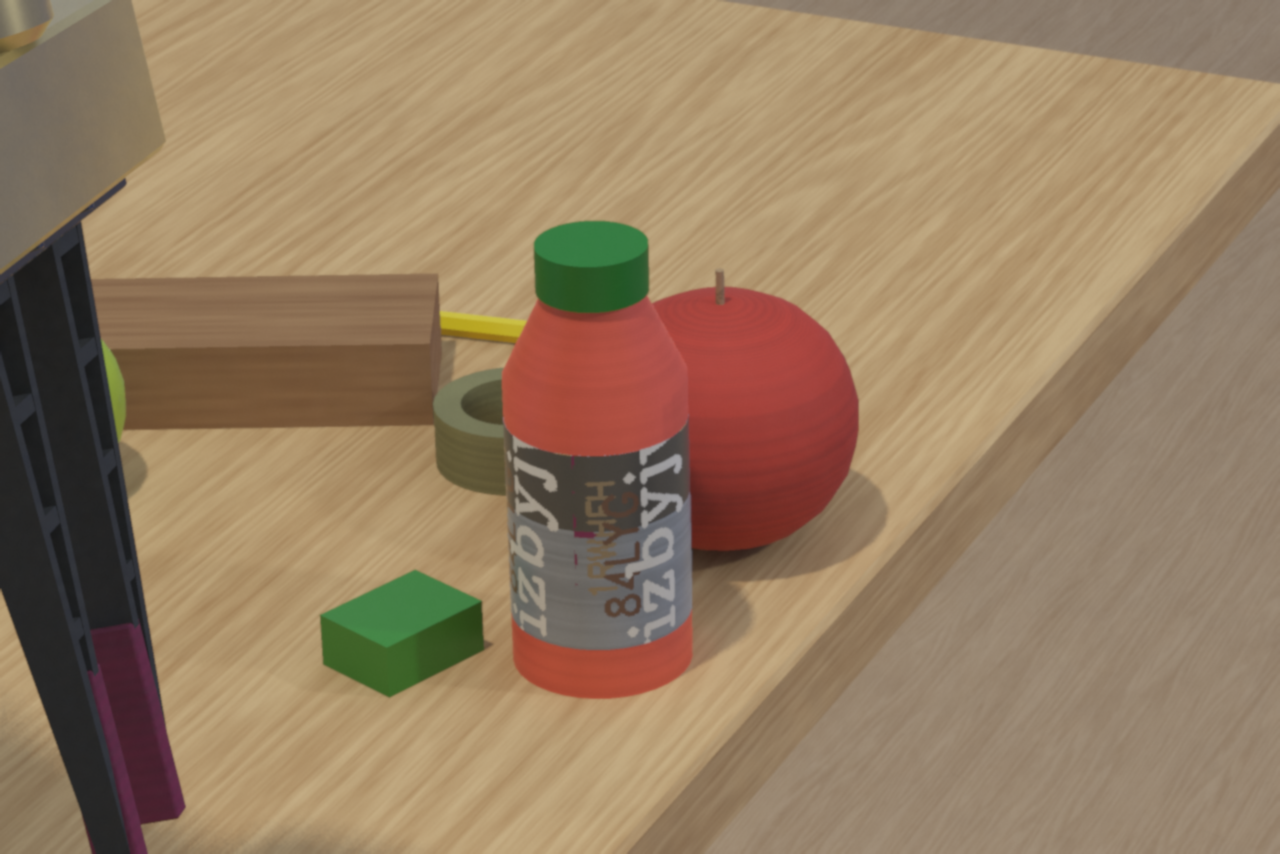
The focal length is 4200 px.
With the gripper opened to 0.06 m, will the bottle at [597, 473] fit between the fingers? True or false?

True

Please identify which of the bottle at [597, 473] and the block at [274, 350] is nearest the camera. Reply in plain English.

The bottle is in front.

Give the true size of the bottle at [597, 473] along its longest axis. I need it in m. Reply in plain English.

My estimate is 0.128 m.

